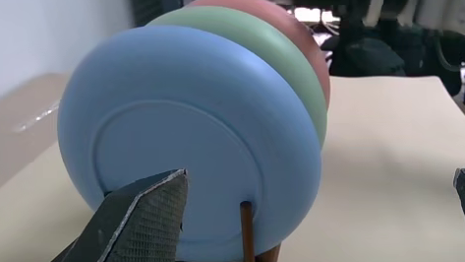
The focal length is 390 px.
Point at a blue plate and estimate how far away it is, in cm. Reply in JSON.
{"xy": [188, 141], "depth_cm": 24.0}
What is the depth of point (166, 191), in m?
0.087
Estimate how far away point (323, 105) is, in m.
0.320
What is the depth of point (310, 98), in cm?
30.2
